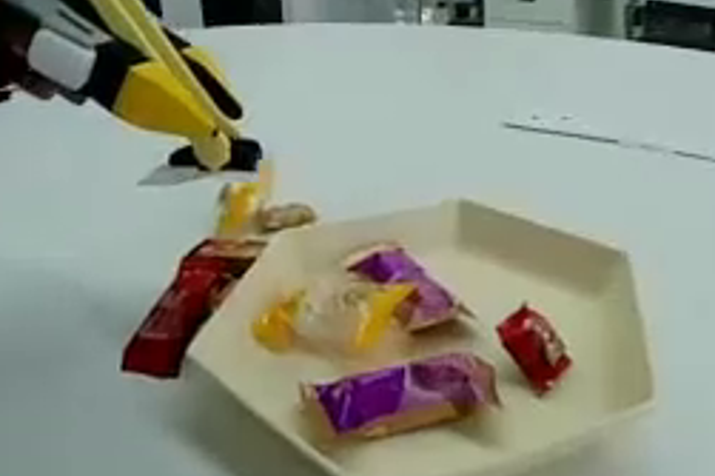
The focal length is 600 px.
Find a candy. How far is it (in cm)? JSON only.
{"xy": [525, 334], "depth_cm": 26.1}
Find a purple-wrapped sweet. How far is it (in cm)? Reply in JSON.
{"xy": [431, 391], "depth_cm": 23.8}
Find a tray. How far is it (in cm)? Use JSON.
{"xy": [499, 257], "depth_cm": 35.1}
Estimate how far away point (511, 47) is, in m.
1.00
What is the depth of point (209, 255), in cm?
36.6
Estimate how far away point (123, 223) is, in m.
0.45
